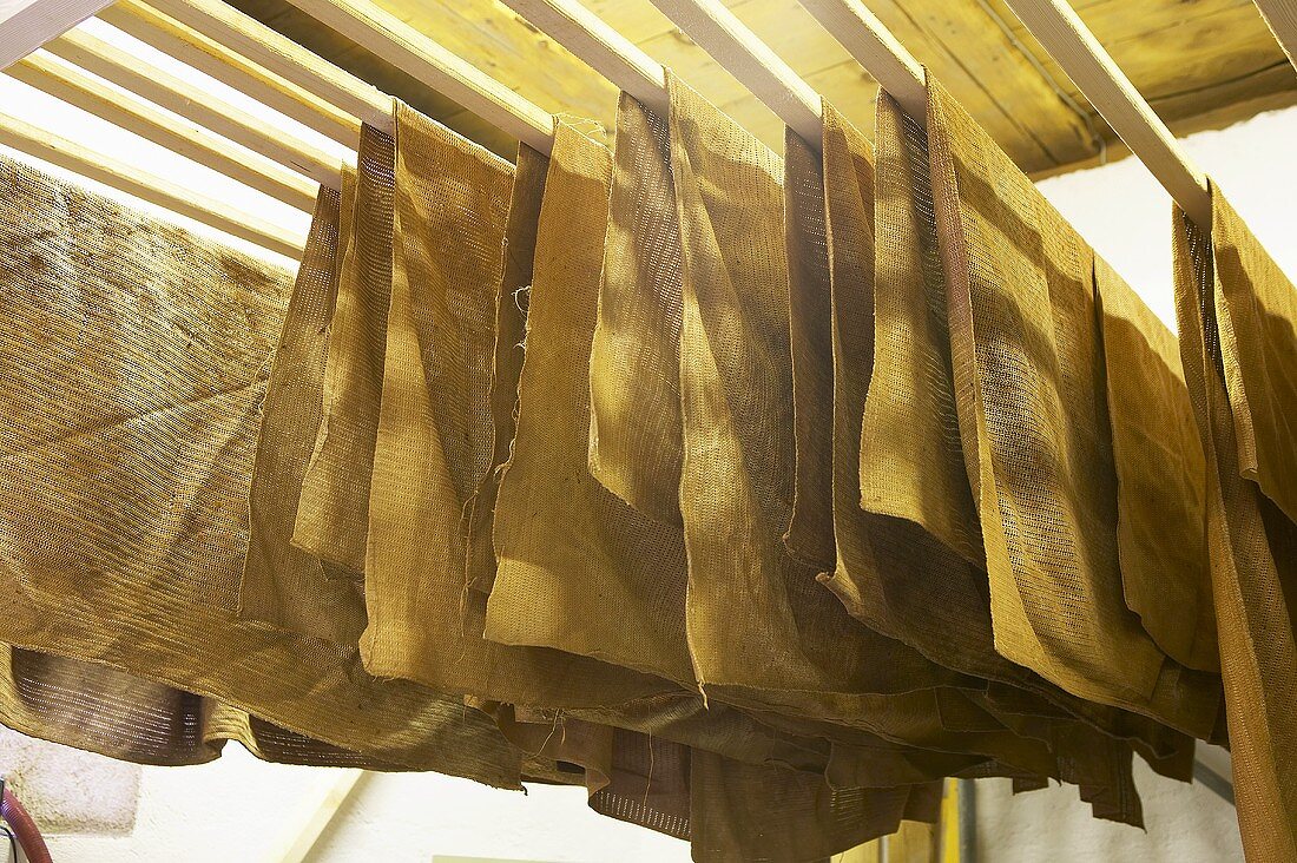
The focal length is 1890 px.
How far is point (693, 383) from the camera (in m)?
3.73
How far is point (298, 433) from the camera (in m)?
4.16
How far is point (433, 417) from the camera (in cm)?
391.3
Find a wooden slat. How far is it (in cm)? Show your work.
Position in the image: (196, 105)
Opposite edges: (53, 40), (341, 178)
Apparent span = sqrt((341 - 53)^2 + (178 - 40)^2) = 319 px
Real span: about 65.0 cm
Depth = focal length * real span / apparent span = 1890 * 65.0 / 319 = 385.1 cm
